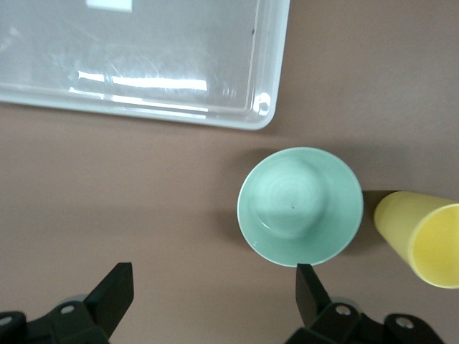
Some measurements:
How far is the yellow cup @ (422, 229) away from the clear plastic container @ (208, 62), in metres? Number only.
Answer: 0.284
